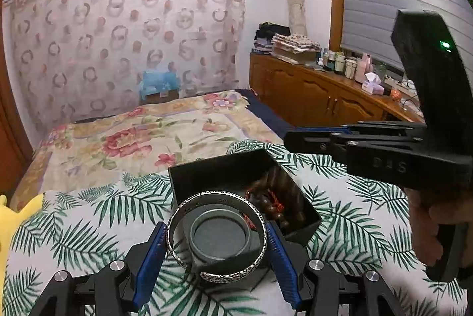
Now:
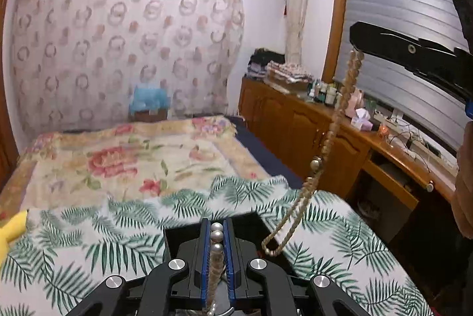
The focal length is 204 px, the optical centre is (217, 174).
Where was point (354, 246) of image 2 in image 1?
[373, 192]
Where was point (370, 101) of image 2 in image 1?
[379, 66]
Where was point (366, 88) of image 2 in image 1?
[374, 53]
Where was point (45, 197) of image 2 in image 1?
[62, 182]
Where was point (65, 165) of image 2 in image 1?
[80, 152]
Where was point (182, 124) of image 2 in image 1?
[194, 100]
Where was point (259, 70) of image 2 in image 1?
[266, 44]
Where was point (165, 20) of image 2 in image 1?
[164, 5]
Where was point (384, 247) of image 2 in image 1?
[404, 195]
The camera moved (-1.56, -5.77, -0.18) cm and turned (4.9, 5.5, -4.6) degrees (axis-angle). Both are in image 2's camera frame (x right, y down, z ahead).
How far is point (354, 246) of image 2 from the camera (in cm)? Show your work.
In image 1: (373, 192)
Lens distortion: too large to triangulate
Estimated depth ≈ 29.9 cm
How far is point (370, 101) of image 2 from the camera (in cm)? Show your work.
In image 1: (379, 66)
Lens distortion: too large to triangulate
Estimated depth ≈ 115.3 cm
